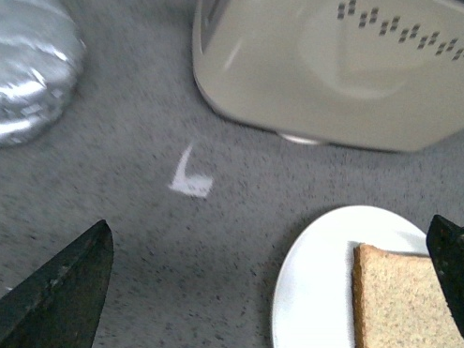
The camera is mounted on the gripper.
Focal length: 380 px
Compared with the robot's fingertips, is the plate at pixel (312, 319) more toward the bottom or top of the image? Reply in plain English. The plate at pixel (312, 319) is nearer the bottom of the image than the robot's fingertips.
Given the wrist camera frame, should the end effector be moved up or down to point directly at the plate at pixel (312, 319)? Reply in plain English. Pointing the TCP at the plate means moving it in the image down.
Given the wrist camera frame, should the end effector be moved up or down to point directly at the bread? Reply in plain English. Pointing the TCP at the bread means moving it in the image down.
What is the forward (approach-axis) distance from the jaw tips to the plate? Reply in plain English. Ignoring sideways offset, the plate is ahead of the fingertips along the tool axis by 9.8 cm.
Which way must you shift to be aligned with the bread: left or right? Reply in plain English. Aligning the TCP with the bread requires a shift to the right.
